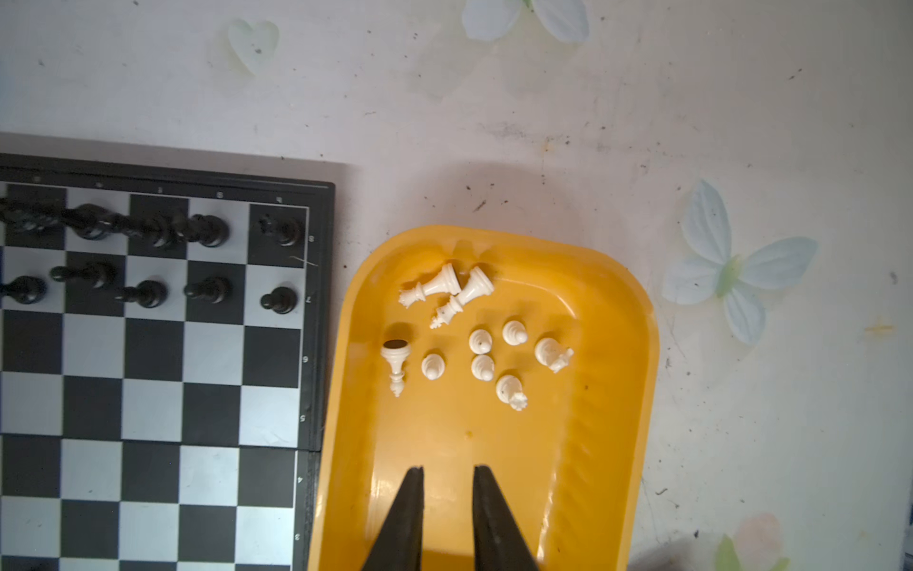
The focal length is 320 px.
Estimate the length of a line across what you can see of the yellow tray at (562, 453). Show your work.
Real size ~ 16.1 cm
Edges: (330, 392), (647, 432)
Size in pixels = sqrt((647 - 330)**2 + (432 - 392)**2) = 320 px
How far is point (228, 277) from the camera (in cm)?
19.7
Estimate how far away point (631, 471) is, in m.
0.163
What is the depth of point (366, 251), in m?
0.219
